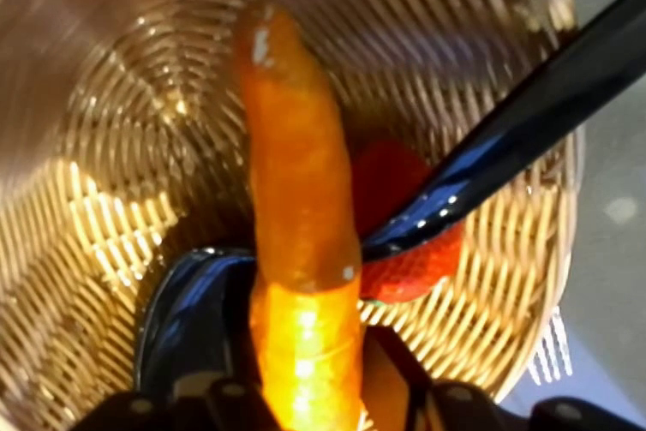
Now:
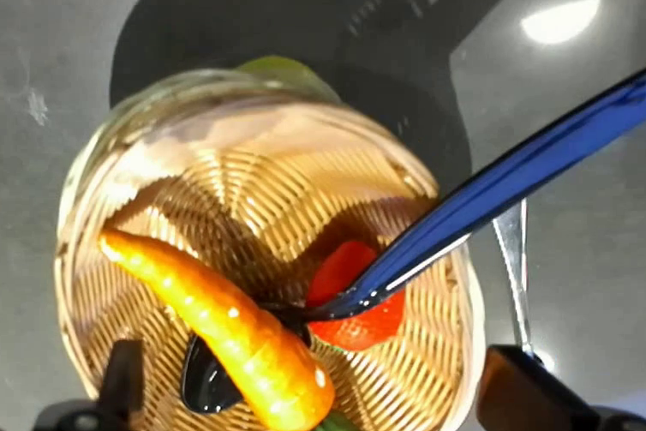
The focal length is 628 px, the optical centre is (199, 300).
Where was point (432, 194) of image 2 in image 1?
[565, 21]
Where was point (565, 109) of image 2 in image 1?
out of view
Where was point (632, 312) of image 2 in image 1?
out of view
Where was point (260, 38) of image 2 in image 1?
out of view
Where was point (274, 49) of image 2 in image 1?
out of view
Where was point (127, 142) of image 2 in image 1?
out of view
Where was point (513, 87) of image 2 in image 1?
out of view
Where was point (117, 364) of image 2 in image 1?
on the gripper
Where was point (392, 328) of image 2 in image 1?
[451, 263]
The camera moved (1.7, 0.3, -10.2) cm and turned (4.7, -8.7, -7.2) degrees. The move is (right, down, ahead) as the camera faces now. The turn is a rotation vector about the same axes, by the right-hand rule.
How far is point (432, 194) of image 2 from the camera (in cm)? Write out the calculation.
In image 1: (565, 21)
Lens distortion: small
With the camera's turn undone = (565, 21) rotated by (-4.7, 8.7, 7.2) degrees = (725, 111)
Disparity in x = 725 - 432 = 293 px
Pixels from centre = 725 - 199 = 526 px
Depth = (focal length × move right - pixels from centre × move ahead) / disparity = (628 × 1.7 - 526 × (-10.2)) / 293 = (1067.6 - (-5365.2)) / 293 = 6432.8 / 293 = 22.0 cm
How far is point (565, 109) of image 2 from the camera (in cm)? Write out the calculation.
In image 1: out of view, so can't triangulate
Depth ≈ 32.2 cm
